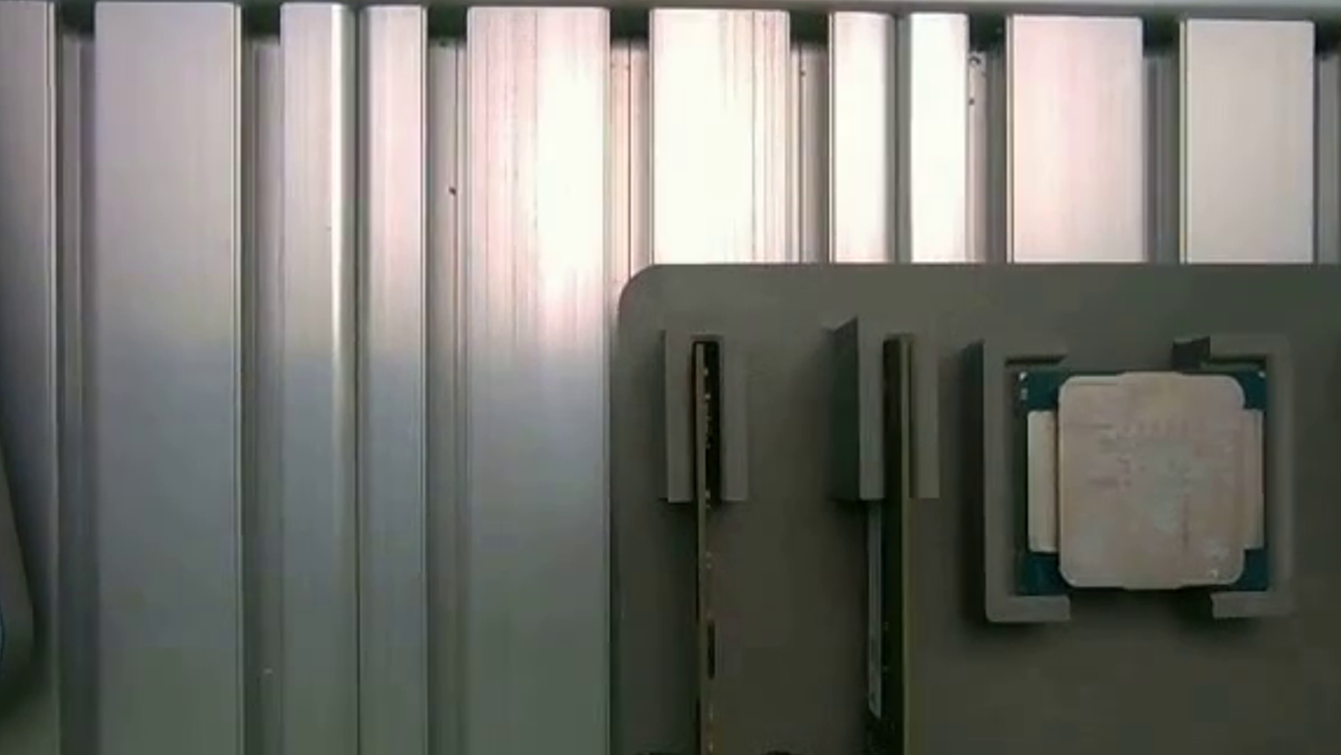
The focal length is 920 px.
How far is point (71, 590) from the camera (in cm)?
19.6
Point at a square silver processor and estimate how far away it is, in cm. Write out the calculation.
Position in the image: (1159, 449)
Edge pixels: (1158, 375), (1158, 587)
Span in the image = 587 - 375 = 212 px
Real span ≈ 4.3 cm
Depth = focal length × real span / span in the image = 920 × 4.3 / 212 = 18.7 cm
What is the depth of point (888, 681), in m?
0.179
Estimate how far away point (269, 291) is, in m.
0.200
